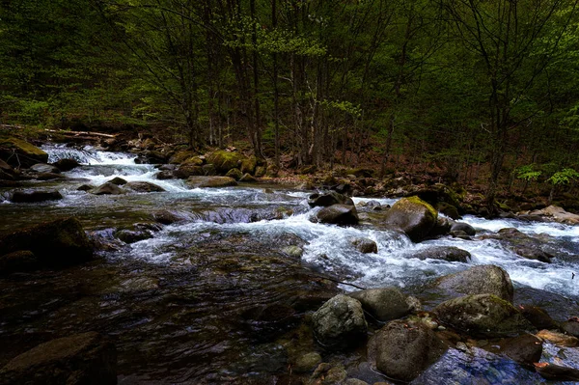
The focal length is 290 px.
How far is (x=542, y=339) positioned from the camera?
123 inches

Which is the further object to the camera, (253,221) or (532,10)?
(532,10)

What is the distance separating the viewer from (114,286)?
3891mm

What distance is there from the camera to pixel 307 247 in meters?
6.10

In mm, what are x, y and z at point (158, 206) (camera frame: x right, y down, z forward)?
(-3719, 412, 8273)

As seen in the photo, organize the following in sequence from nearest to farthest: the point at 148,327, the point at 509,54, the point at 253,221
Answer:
the point at 148,327, the point at 253,221, the point at 509,54

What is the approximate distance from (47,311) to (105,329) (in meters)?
0.81

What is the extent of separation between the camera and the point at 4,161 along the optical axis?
11.5 meters

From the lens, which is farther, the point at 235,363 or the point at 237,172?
the point at 237,172

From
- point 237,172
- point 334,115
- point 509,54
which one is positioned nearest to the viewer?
point 509,54

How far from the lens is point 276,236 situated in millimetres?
6605

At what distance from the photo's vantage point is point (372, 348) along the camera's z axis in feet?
9.48

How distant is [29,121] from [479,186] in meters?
21.2

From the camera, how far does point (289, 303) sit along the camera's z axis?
3721 millimetres

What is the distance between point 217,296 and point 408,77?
45.6ft

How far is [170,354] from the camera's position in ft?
8.98

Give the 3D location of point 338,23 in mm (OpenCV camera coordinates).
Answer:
(2459, -8523, 14680)

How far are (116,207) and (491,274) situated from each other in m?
8.48

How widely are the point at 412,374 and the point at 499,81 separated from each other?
1070cm

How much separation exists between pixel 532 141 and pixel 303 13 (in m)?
13.1

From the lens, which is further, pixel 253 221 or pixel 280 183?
pixel 280 183

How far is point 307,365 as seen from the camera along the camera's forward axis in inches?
107

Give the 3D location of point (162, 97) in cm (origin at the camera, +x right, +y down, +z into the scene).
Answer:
(-779, -581, 1786)
